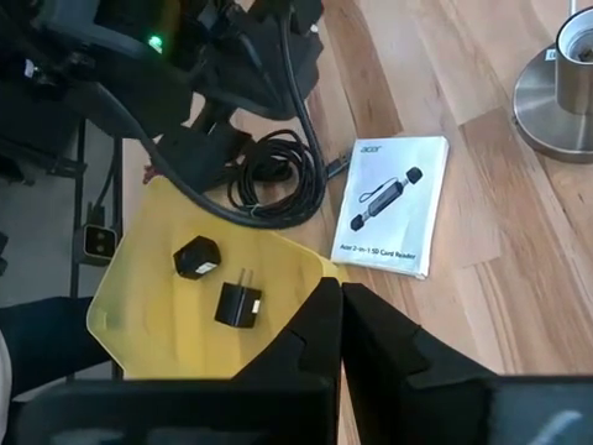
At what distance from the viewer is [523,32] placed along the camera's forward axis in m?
0.336

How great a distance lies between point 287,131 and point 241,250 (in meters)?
0.136

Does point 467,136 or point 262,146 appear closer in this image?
point 467,136

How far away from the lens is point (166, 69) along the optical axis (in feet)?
0.636

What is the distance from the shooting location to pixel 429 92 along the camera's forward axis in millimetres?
370

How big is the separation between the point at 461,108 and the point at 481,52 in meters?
0.055

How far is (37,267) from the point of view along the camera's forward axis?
2.696m

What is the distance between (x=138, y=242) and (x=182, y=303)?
85 millimetres

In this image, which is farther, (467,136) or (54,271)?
(54,271)

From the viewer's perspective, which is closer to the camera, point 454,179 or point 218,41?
point 218,41

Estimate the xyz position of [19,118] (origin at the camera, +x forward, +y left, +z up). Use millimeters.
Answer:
(2606, 1774, 668)

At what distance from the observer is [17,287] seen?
2.766 meters

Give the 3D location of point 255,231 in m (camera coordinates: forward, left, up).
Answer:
(0.434, 0.044, -0.010)

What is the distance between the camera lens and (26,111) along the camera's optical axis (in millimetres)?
2630

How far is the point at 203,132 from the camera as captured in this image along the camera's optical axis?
0.285 meters

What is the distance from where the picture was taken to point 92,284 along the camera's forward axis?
2323 millimetres

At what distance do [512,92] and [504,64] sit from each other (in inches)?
1.14

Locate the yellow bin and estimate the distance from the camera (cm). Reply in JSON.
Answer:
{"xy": [151, 309], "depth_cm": 48.4}
